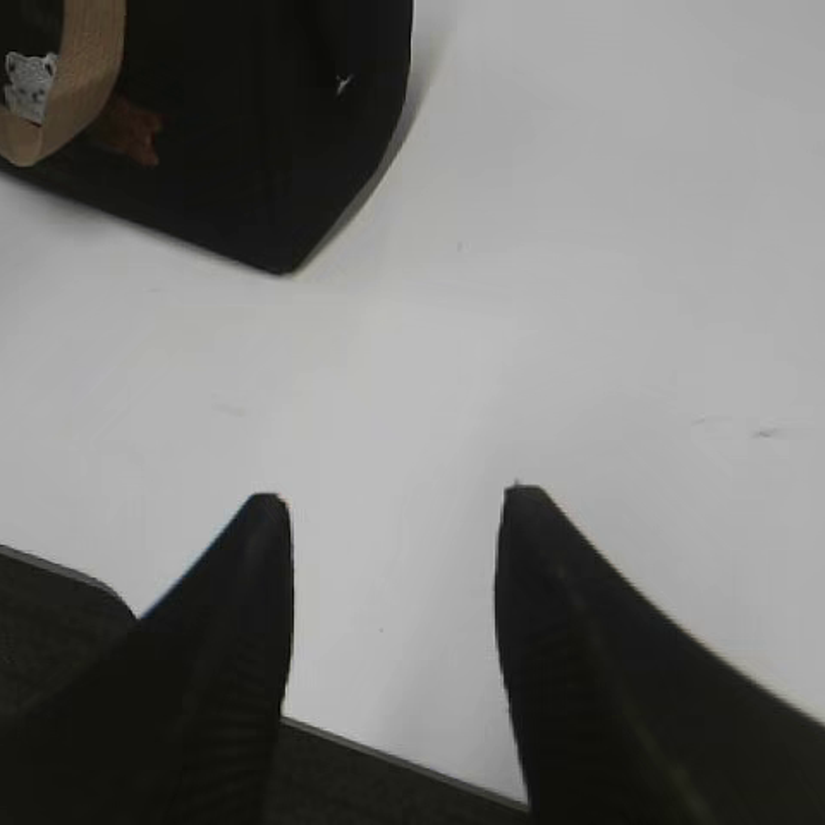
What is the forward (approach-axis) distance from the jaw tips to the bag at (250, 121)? 0.270 m along the approach axis.
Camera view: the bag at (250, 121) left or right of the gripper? I'm going with left.
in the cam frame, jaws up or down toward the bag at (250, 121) Needs to go up.
